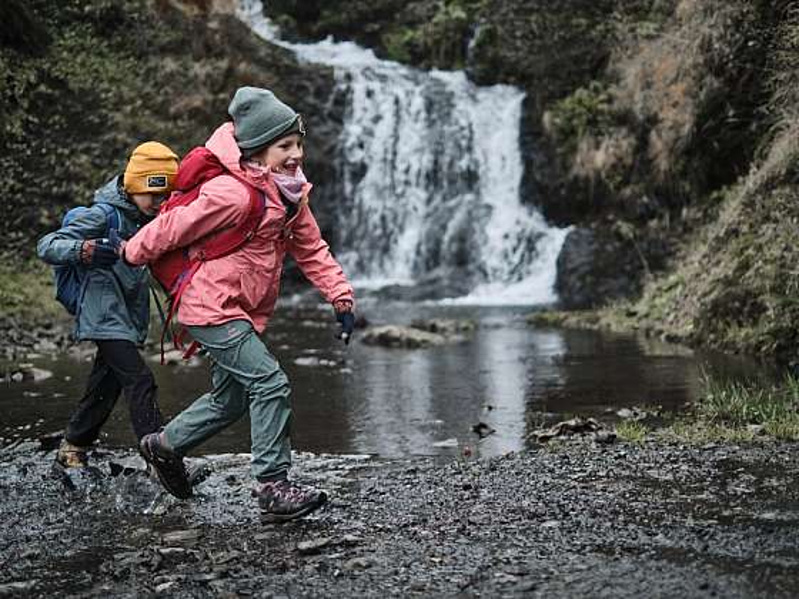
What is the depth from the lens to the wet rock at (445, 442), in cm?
691.6
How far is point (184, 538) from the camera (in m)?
4.496
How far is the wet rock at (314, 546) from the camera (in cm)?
418.4
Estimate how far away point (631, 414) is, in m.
7.750
